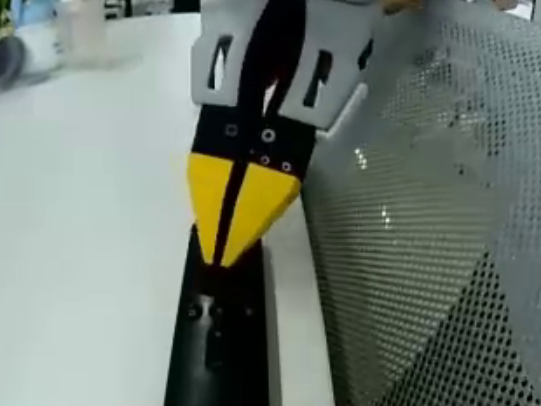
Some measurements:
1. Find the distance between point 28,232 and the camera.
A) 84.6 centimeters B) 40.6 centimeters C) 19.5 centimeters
C
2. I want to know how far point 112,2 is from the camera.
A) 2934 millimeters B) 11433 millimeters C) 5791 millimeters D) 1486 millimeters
D
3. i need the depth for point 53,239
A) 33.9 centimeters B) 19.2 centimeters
B
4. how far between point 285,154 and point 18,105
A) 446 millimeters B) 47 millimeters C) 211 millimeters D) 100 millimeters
A
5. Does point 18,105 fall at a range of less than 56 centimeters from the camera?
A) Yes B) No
A
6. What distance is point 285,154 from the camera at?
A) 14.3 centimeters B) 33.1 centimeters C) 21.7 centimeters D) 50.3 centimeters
A
